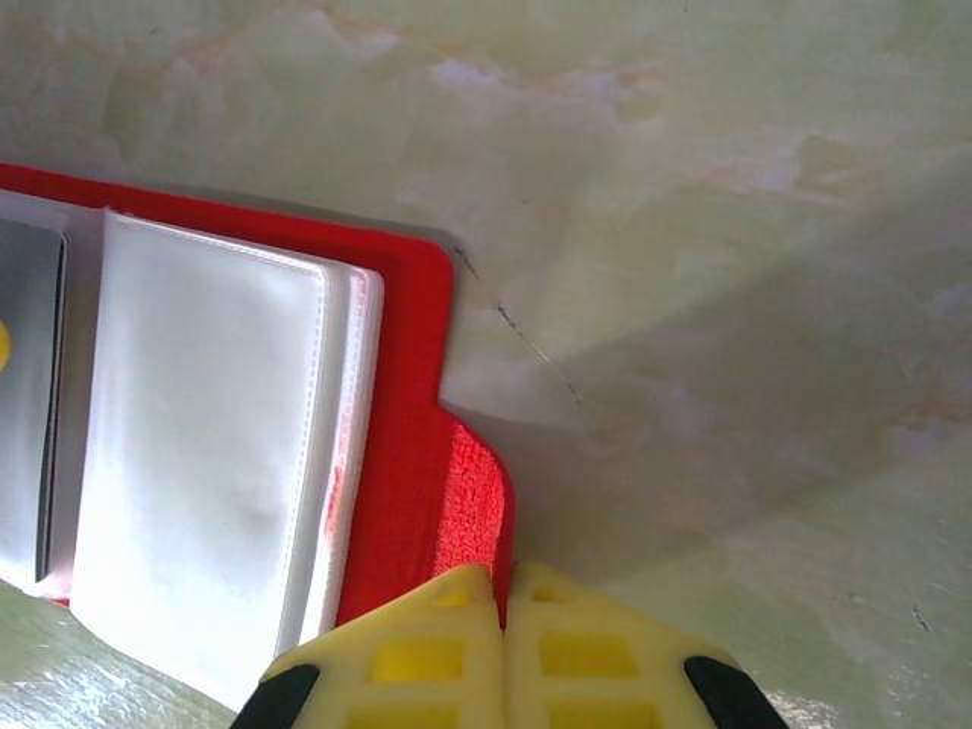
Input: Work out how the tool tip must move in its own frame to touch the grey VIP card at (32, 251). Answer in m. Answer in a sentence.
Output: Measured from the fingertips in the gripper's frame, the grey VIP card at (32, 251) lies 0.10 meters left, 0.04 meters up and 0.06 meters forward.
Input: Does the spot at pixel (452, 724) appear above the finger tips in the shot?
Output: No.
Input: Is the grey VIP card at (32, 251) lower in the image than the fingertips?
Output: No.
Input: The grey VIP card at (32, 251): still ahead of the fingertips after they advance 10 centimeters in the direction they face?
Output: no
